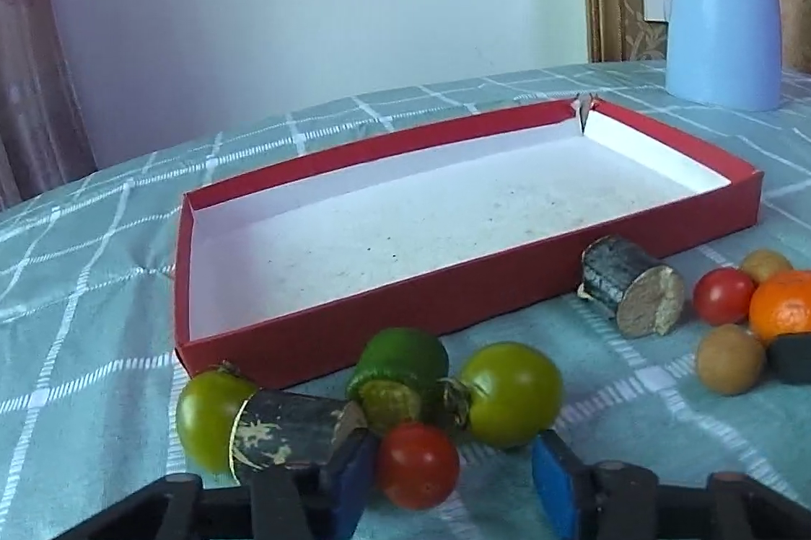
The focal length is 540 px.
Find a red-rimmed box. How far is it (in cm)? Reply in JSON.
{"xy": [449, 225], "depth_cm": 30.7}
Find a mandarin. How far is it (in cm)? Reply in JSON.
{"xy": [797, 300], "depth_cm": 17.5}
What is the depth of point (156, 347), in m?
0.236
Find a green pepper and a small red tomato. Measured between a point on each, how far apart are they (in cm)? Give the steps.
Green pepper: at (400, 371), depth ≈ 16.8 cm
Small red tomato: at (721, 296), depth ≈ 20.5 cm
Difference across the image ≈ 13.0 cm
Depth difference = 20.5 - 16.8 = 3.7 cm
Total distance = √(difference across the image² + depth difference²) = √(13.0² + 3.7²) = 13.5 cm
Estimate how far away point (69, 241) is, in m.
0.368
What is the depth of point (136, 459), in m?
0.176
